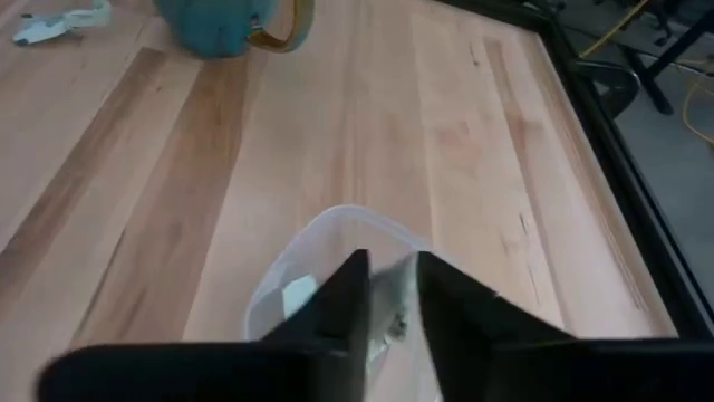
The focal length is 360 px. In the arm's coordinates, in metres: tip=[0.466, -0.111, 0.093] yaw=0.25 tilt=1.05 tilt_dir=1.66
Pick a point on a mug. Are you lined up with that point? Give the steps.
Mug: pixel (216, 26)
Where the gripper would land if lowered vertically: (333, 354)
Error right in the picture ≈ -0.102 m
Error up in the picture ≈ 0.195 m
Picture right, in the arm's axes = (cos(yaw), sin(yaw)) = (cos(0.25), sin(0.25)) = (0.969, 0.247)
Picture up, in the arm's axes = (-sin(yaw), cos(yaw)) = (-0.247, 0.969)
Move = error right * picture right + error up * picture up = -0.102 * (0.969, 0.247) + 0.195 * (-0.247, 0.969) = (-0.147, 0.164) m
Goal = tip + move = (0.466, -0.111) + (-0.147, 0.164) = (0.319, 0.053) m
Distance to move = sqrt((-0.147)^2 + 0.164^2) = 0.220 m
Lined up (within 0.02 m)? 0.220 >= 0.02, so no
